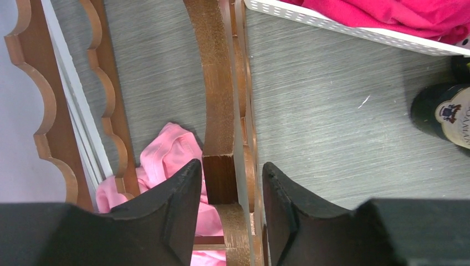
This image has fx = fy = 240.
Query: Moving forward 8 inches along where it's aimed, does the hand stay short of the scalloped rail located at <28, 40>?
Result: No
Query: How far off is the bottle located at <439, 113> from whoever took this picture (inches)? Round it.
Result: About 11 inches
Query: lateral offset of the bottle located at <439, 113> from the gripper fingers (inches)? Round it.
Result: Right by 10 inches
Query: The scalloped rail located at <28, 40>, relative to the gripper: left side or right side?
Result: Left
